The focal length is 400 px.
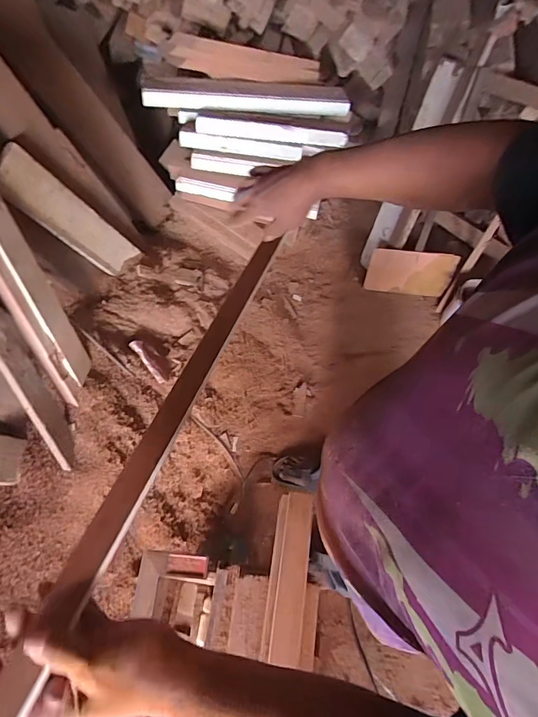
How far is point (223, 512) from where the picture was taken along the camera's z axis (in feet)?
4.410

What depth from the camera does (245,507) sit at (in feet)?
4.527

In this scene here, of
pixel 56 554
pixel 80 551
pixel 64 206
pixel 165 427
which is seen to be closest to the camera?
pixel 80 551

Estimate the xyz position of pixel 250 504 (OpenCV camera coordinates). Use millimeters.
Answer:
(-64, 502, 1389)

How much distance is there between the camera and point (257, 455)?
1.440m

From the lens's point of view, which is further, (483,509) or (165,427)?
(165,427)

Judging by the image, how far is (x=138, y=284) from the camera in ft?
4.636

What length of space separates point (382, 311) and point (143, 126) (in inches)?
53.04

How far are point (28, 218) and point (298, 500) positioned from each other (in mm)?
1072

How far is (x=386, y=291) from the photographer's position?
171.5 cm

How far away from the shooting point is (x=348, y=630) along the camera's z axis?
4.137 feet

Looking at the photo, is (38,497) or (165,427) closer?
(165,427)

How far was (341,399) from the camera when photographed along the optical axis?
158.5cm

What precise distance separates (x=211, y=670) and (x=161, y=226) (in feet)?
5.292

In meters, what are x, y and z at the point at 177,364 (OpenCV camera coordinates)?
(-0.306, 0.020, 1.340)

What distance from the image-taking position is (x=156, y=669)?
1.060 feet

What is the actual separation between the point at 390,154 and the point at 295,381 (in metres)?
1.141

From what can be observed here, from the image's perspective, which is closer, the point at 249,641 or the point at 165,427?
the point at 165,427

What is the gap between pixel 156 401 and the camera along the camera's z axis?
126.6 cm

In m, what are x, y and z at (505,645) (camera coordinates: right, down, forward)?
(0.114, 0.138, 0.194)

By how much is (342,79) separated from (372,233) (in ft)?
1.991

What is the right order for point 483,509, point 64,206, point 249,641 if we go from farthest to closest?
point 64,206, point 249,641, point 483,509

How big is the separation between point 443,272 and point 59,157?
55.31 inches
